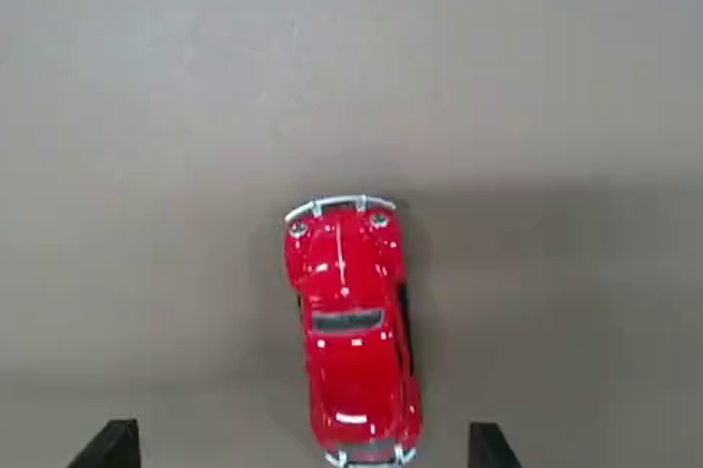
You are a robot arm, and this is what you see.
How far away is the car at (x=351, y=331) from the hand's fingertips (m)? Roughly is fine. Number only.
Answer: 0.05
